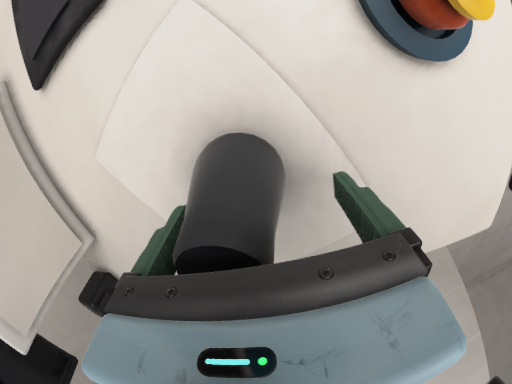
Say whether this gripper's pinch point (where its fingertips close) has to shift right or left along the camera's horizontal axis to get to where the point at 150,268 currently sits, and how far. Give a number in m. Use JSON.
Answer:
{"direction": "left", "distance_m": 0.058}

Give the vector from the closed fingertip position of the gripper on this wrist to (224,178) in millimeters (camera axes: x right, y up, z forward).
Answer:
(-22, 15, -27)

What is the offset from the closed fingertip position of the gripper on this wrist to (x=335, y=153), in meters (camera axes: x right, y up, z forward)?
(0.067, 0.040, 0.020)

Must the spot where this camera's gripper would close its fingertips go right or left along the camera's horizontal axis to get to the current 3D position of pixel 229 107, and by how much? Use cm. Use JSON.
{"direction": "left", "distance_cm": 2.5}

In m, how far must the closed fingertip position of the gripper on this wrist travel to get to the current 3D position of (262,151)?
0.04

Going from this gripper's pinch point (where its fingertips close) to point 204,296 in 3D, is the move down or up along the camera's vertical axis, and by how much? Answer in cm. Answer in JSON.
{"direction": "down", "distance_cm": 2.6}

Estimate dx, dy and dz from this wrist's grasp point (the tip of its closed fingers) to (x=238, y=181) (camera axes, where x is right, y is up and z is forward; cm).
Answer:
(-1.3, 1.3, -2.9)

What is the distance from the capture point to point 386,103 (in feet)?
0.46

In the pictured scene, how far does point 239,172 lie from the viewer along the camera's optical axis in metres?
0.13

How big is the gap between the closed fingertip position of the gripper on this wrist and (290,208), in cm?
7.3

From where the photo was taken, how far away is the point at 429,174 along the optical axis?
0.17 m

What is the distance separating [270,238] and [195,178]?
69mm

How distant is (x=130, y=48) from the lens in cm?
13.6

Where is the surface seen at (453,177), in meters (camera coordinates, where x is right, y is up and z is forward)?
(0.225, 0.017, 0.162)

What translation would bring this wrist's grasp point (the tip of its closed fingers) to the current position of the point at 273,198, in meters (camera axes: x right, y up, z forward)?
(0.009, 0.002, -0.017)

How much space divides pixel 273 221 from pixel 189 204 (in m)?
0.05

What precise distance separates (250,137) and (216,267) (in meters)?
0.11

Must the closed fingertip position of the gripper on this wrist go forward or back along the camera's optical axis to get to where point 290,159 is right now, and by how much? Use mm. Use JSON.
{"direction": "forward", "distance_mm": 31}

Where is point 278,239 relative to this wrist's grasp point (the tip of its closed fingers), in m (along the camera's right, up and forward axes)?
(0.025, -0.051, 0.095)

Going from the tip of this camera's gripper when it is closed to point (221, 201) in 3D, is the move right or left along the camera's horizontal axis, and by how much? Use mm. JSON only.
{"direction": "left", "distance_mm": 21}
